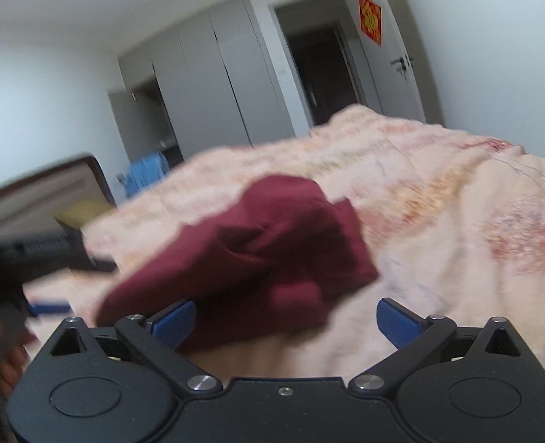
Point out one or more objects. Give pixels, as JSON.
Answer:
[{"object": "garment", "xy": [252, 251]}]

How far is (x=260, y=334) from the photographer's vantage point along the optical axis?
0.680 feet

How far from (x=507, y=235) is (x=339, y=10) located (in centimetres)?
422.4

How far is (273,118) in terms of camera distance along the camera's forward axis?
9.614 feet

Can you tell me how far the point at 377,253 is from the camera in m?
0.26

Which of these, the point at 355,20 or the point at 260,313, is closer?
the point at 260,313

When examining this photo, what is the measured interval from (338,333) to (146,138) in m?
3.66

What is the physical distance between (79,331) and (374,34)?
113.34 inches

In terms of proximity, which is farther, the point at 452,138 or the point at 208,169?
the point at 208,169

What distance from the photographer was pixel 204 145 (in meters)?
3.13

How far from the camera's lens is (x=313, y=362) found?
0.18m

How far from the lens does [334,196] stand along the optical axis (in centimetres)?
43.3

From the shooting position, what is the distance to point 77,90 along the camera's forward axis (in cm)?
222.9

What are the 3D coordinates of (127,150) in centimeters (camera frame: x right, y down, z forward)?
(-167.0, -82.8, 292.3)

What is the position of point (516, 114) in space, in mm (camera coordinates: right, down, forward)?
(1444, -664, 1147)

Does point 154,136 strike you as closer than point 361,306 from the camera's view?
No

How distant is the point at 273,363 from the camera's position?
187 millimetres

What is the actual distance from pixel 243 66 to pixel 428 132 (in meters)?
2.70
